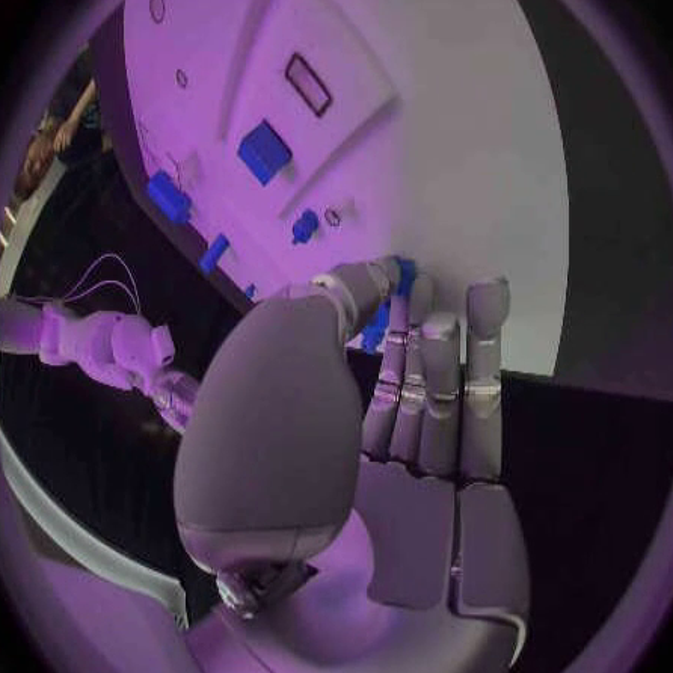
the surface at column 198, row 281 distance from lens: 0.534 m
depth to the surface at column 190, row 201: 0.204 m
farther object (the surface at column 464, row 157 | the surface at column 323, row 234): the surface at column 323, row 234
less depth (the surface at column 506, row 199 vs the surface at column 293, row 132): the surface at column 506, row 199
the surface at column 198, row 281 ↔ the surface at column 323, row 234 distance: 0.572 m
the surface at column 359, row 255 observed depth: 0.137 m
